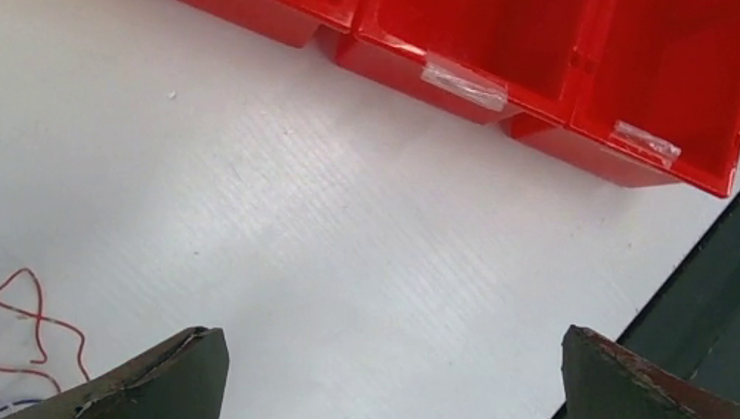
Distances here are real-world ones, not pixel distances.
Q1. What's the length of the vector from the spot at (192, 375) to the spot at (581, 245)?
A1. around 13.8 in

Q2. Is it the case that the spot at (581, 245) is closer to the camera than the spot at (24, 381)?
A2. no

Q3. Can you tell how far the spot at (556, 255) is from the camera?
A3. around 16.6 in

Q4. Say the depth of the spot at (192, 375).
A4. around 4.9 in

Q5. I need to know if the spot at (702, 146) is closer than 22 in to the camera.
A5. yes

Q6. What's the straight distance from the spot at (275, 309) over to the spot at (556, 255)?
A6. around 7.4 in

